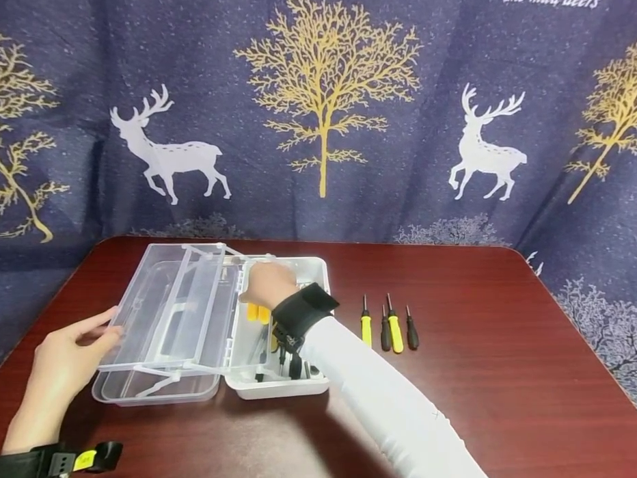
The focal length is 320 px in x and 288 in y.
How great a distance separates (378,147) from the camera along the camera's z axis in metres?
0.61

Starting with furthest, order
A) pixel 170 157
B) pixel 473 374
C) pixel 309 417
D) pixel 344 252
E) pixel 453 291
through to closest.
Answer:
pixel 344 252
pixel 453 291
pixel 170 157
pixel 473 374
pixel 309 417

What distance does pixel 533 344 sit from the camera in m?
0.58

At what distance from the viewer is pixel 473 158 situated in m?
0.64

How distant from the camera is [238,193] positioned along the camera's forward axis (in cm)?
68.2

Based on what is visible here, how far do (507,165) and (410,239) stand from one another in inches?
10.95

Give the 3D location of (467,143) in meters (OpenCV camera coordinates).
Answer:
(0.299, -0.213, 0.621)

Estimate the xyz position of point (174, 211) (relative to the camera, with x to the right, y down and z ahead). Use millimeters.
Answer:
(-303, -65, 702)

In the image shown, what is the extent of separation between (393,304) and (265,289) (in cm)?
30.8

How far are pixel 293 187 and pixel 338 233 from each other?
17.3 centimetres

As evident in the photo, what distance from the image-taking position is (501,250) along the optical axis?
804mm

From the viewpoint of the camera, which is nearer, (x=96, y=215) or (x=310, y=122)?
(x=310, y=122)

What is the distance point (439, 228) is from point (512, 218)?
172mm

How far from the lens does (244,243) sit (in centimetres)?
75.5

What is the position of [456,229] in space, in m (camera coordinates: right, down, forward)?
(0.343, -0.026, 0.770)

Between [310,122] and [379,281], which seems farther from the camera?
[379,281]

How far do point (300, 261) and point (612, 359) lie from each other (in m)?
0.61

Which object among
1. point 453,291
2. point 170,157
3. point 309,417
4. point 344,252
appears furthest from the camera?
point 344,252

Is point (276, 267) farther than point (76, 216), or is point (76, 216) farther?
point (76, 216)

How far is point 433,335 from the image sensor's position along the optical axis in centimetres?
57.9

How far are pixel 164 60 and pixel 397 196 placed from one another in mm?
480

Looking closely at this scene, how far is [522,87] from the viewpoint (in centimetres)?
54.6

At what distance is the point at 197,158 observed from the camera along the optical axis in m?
0.63
